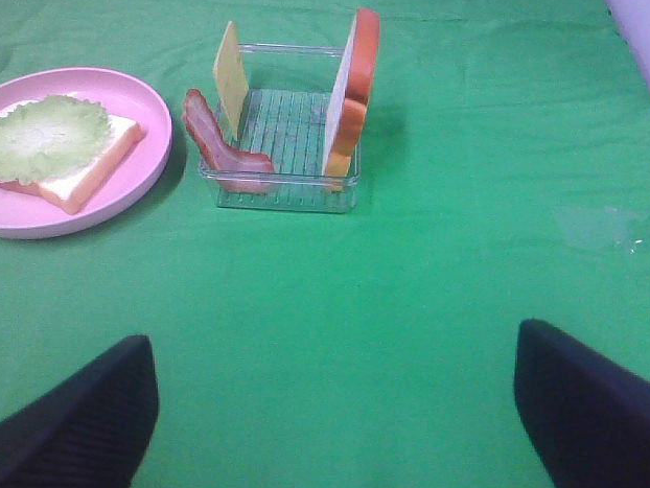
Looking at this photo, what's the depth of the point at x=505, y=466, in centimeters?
I'd estimate 33.6 cm.
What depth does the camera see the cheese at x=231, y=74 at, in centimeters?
Estimated at 51.0 cm.
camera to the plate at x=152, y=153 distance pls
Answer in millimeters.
The depth is 487 mm.
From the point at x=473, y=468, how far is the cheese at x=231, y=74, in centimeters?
Estimated: 39.9 cm.
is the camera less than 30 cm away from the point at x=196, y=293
Nope.
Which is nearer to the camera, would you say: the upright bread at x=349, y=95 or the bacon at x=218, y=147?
Closer: the upright bread
